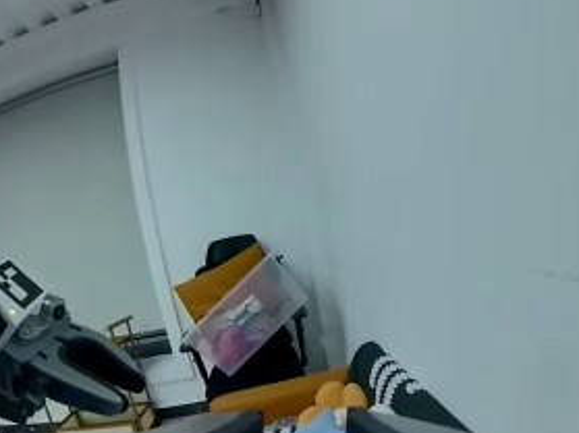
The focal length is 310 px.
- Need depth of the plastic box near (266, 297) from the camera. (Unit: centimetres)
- 151.3 cm
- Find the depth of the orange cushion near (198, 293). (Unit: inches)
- 66.7 in
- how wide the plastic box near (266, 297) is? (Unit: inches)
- 12.2 in
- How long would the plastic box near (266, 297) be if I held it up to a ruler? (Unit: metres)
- 0.597 m
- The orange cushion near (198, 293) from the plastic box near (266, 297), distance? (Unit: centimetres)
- 45.4 cm
